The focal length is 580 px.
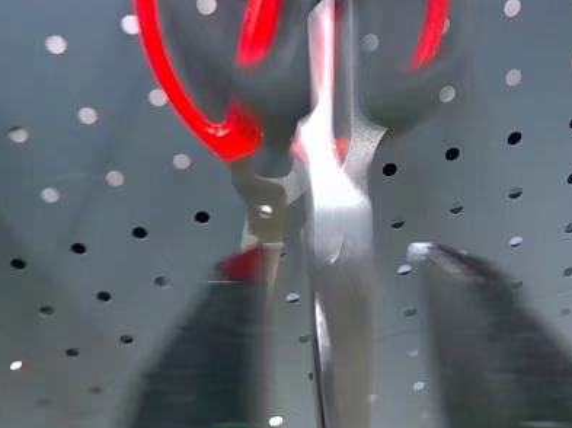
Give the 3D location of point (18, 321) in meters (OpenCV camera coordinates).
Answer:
(-0.112, 0.045, 0.242)

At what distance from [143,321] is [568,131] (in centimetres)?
19.0

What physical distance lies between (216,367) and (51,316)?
19.5 cm

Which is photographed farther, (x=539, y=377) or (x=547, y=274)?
(x=547, y=274)

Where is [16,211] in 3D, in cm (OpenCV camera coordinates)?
(-10.1, -0.1, 21.8)

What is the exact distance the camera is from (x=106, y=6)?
0.187 m

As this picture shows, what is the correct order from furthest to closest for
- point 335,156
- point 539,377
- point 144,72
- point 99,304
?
1. point 99,304
2. point 144,72
3. point 335,156
4. point 539,377

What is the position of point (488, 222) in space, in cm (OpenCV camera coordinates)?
(8.5, 0.3, 23.9)

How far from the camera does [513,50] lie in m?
0.205

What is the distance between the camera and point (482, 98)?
0.213m

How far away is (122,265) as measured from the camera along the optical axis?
0.763 ft

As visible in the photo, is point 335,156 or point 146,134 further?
point 146,134

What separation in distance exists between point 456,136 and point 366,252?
118 mm

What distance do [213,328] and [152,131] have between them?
14.3cm

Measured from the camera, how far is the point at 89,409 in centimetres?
26.9

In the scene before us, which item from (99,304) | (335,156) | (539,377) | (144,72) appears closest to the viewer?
(539,377)

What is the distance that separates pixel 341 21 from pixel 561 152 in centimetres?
14.2

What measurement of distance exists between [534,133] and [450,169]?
3.5cm

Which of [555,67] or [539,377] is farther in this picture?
[555,67]

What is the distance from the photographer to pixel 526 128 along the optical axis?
0.221 meters

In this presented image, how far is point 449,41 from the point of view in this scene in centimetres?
20.2

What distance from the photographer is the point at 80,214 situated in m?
0.220

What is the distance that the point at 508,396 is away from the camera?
6.7 cm
